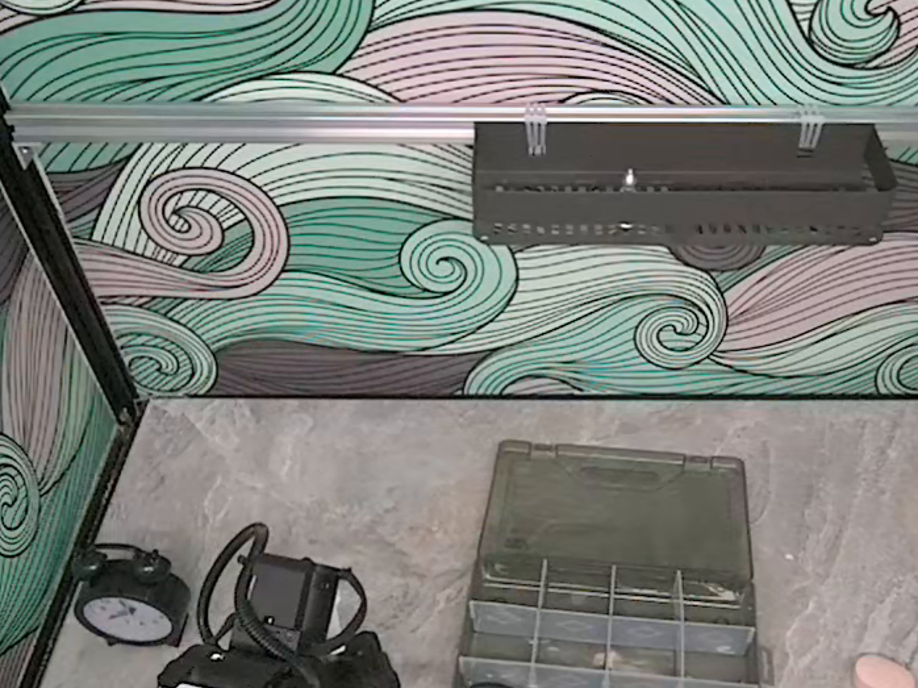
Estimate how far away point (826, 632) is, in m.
1.016
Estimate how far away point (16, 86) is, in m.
0.952
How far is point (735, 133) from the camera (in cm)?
95.9
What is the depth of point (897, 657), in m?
0.998
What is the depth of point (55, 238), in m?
1.061
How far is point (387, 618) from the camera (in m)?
1.029
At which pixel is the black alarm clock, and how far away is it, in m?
(130, 596), 0.949 m
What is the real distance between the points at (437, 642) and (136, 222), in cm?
58.3
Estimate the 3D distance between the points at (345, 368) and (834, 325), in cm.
62.2
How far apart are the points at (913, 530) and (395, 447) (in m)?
0.631
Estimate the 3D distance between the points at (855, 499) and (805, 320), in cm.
23.4
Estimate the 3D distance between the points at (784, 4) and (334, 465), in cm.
70.1
